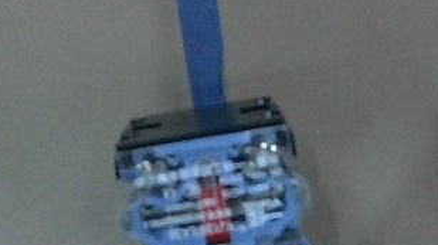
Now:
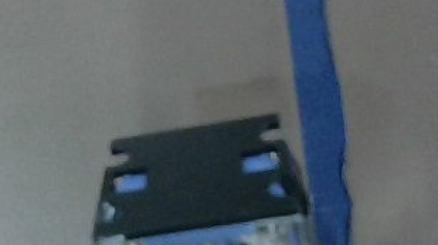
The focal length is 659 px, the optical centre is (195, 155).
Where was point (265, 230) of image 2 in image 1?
moved
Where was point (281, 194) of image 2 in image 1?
moved
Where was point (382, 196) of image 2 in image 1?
out of view
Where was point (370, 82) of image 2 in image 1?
hidden
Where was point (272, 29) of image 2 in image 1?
[180, 104]
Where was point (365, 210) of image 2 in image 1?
out of view
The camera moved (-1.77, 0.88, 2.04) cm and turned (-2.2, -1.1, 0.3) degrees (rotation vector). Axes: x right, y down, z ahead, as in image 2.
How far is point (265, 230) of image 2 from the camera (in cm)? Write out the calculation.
In image 1: it moved, so can't triangulate
Estimated depth ≈ 10.4 cm
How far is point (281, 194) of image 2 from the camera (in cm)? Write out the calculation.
In image 1: it moved, so can't triangulate
Estimated depth ≈ 10.7 cm
